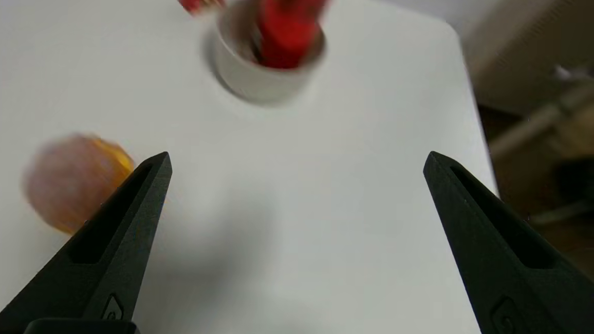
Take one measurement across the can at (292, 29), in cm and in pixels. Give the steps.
Physical size ≈ 6.1 cm
Opposite edges: (259, 29), (319, 29)
Size in pixels = 319 − 259 = 60 px
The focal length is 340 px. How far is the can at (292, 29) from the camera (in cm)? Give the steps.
Distance from the camera = focal length × physical size ÷ size in pixels = 340 × 6.1 ÷ 60 = 34.6 cm
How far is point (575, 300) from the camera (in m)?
0.07
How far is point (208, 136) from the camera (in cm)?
33.5
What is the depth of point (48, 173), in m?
0.22
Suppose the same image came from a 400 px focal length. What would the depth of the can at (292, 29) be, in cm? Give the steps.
Distance from the camera = focal length × physical size ÷ size in pixels = 400 × 6.1 ÷ 60 = 40.7 cm
